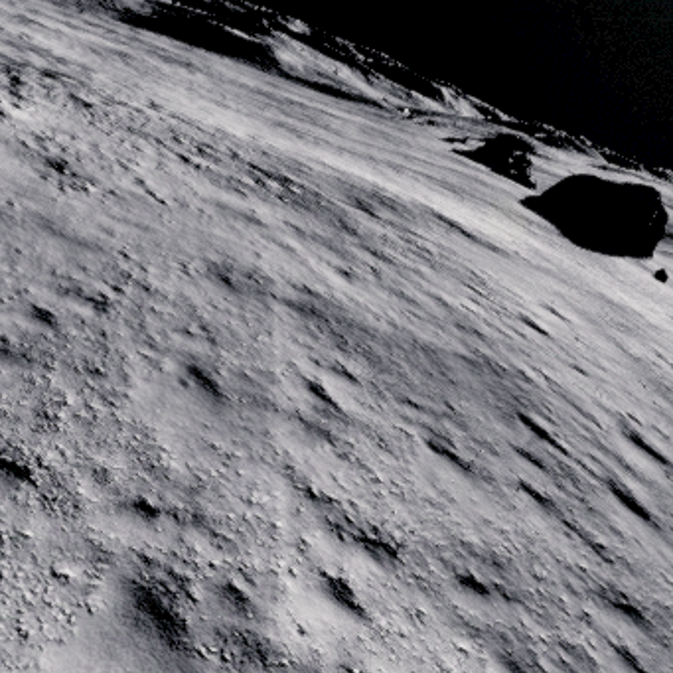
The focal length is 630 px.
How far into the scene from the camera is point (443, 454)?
10.3 m

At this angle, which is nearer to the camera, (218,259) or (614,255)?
(218,259)

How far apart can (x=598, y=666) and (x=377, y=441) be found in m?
4.25

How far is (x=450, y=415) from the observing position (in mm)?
11686

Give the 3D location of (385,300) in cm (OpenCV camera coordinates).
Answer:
(130, -89, 1568)

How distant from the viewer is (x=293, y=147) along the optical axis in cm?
3556

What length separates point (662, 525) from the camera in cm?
1138

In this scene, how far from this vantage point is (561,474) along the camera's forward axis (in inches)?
447

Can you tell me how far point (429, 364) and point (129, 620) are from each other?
8.58 m

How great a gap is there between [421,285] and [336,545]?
11.6 metres

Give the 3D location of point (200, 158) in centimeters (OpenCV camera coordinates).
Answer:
(-453, -609, 2225)

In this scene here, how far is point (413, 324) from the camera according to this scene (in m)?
14.8

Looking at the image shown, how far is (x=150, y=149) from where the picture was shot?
21.0 meters

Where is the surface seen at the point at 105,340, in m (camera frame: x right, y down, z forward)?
(-3.26, 0.06, 9.47)

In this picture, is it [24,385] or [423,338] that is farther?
[423,338]

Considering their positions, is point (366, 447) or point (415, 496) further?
point (366, 447)

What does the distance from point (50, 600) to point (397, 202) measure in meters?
25.5

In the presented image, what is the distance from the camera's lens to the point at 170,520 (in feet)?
22.4

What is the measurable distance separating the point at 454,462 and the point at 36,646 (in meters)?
6.67

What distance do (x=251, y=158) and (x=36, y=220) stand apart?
14590 millimetres

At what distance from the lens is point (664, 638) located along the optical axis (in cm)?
858

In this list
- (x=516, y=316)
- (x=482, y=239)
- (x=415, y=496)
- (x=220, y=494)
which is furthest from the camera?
(x=482, y=239)

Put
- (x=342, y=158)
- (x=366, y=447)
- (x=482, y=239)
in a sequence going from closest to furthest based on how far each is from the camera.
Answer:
(x=366, y=447)
(x=482, y=239)
(x=342, y=158)
